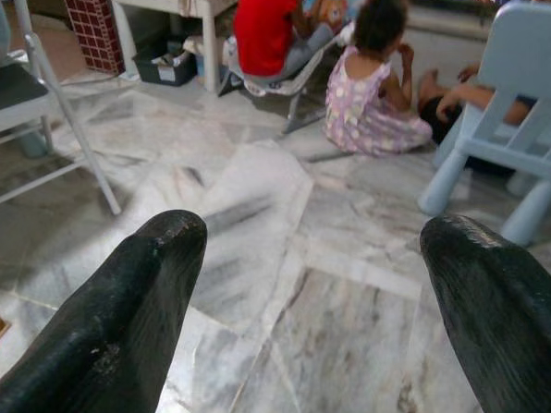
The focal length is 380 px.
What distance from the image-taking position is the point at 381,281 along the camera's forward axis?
99.8 cm

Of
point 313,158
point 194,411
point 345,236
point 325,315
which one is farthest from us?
point 313,158

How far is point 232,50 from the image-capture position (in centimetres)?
160.5

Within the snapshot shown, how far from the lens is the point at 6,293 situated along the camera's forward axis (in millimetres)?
936

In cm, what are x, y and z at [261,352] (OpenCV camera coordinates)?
(-3.2, 33.6, 86.0)

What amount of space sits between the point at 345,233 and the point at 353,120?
17.24 inches

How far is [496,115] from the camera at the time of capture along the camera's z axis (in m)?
0.918

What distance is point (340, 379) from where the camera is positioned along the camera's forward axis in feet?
2.707

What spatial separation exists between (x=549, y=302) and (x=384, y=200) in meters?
1.199

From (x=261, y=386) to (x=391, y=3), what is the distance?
1123 mm

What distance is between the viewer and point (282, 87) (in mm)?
1398

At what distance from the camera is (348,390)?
0.810 metres

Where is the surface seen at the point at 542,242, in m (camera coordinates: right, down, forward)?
(0.813, 0.110, 1.117)

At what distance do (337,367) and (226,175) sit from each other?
712mm

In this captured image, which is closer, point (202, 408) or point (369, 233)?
point (202, 408)

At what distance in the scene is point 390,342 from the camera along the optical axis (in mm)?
884

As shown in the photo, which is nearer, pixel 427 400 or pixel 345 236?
pixel 427 400

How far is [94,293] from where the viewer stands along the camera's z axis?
6.4 cm

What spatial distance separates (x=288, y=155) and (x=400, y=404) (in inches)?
33.94

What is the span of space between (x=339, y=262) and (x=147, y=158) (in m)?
0.768

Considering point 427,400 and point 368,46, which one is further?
point 368,46

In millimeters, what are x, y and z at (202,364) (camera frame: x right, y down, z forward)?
(-161, 353, 837)

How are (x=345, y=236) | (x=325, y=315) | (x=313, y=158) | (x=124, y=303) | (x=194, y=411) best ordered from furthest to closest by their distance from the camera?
(x=313, y=158)
(x=345, y=236)
(x=325, y=315)
(x=194, y=411)
(x=124, y=303)
